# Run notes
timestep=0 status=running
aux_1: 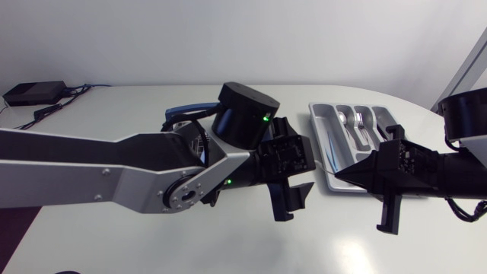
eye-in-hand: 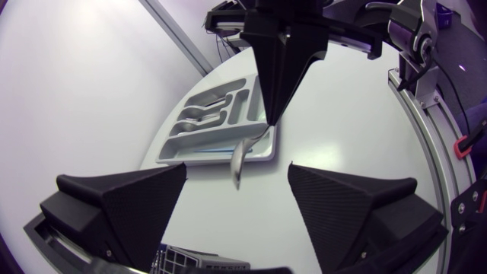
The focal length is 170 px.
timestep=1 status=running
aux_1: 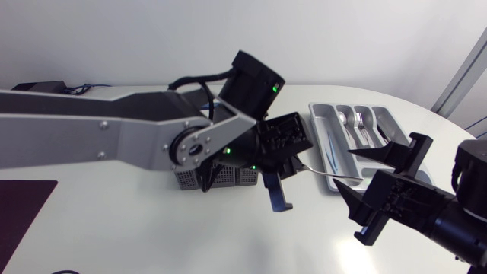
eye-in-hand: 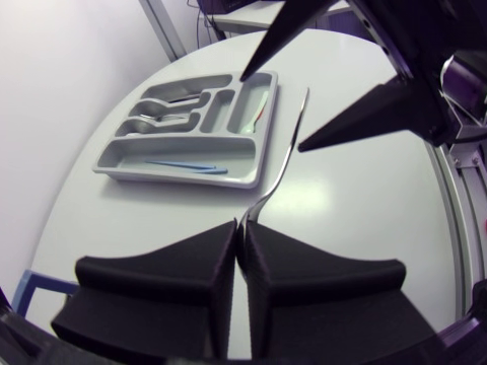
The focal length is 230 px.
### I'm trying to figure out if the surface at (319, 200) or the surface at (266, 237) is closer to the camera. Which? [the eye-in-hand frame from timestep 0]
The surface at (319, 200).

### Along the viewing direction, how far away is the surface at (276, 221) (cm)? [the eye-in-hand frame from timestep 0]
About 24.2 centimetres.

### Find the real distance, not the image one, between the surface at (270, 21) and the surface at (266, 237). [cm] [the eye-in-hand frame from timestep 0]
About 28.9 centimetres.

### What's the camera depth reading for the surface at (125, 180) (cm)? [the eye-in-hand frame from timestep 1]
About 44.8 centimetres.

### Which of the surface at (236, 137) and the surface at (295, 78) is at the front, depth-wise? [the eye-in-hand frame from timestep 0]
The surface at (295, 78).

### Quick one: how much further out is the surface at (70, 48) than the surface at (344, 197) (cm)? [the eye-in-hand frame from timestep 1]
About 21.6 centimetres.

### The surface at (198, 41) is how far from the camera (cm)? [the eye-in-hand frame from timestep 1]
About 117.0 centimetres.

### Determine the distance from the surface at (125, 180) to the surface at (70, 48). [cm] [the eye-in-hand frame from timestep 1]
About 55.4 centimetres.

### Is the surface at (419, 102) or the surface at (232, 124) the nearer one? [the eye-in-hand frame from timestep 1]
The surface at (419, 102).

